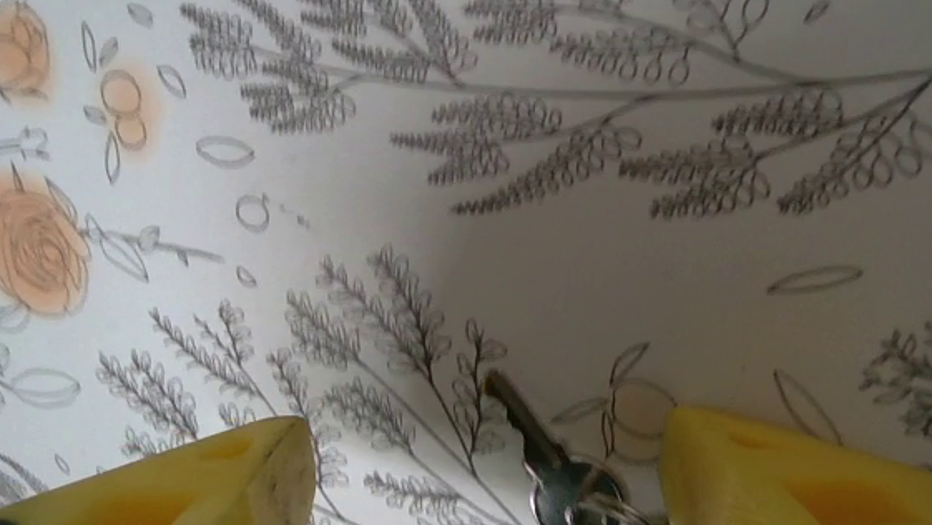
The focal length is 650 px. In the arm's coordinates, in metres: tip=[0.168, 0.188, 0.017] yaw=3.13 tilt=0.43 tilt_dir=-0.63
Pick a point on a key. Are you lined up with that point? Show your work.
Key: at (550, 462)
Going straight down, the gripper lands at: (505, 415)
Gap right in the picture ≈ 0.007 m
Gap up in the picture ≈ -0.007 m
Picture right, in the arm's axes = (cos(yaw), sin(yaw)) = (cos(3.13), sin(3.13)) = (-1.000, 0.012)
Picture up, in the arm's axes = (-sin(yaw), cos(yaw)) = (-0.012, -1.000)
Move = gap right * picture right + gap up * picture up = 0.007 * (-1.000, 0.012) + (-0.007) * (-0.012, -1.000) = (-0.007, 0.007) m
Target = tip + move = (0.168, 0.188) + (-0.007, 0.007) = (0.161, 0.195) m
Length of the move = sqrt((-0.007)^2 + 0.007^2) = 0.010 m
Lined up (within 0.02 m)? 0.010 < 0.02, so yes
